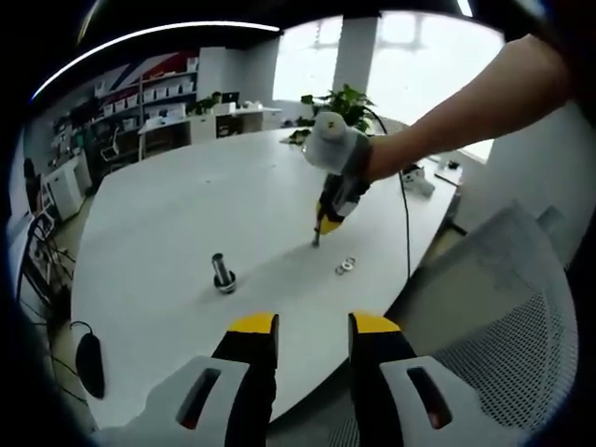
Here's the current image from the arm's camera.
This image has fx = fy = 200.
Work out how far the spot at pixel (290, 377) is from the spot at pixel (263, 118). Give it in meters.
Somewhere around 3.398 meters.
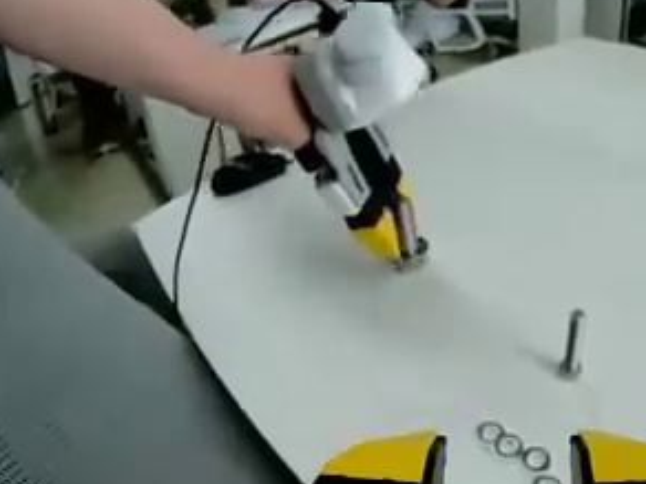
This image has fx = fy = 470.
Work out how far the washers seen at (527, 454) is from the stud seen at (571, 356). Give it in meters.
Somewhere around 0.073 meters.
